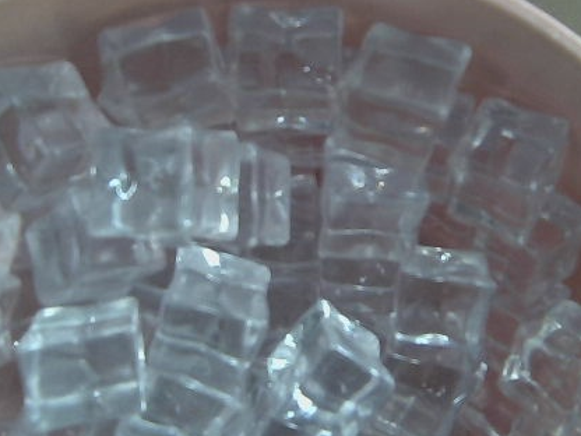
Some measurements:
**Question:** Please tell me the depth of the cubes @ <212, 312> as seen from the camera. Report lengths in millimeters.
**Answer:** The depth is 147 millimeters.

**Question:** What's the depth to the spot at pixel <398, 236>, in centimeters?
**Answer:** About 15 centimeters from the camera.

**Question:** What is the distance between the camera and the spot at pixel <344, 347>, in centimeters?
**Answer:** Somewhere near 15 centimeters.

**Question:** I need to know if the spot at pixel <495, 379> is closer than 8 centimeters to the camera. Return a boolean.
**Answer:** false

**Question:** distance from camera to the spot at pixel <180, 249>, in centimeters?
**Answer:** It's roughly 15 centimeters from the lens.

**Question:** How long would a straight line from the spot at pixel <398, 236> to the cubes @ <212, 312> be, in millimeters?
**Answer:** I'd say 45 millimeters.

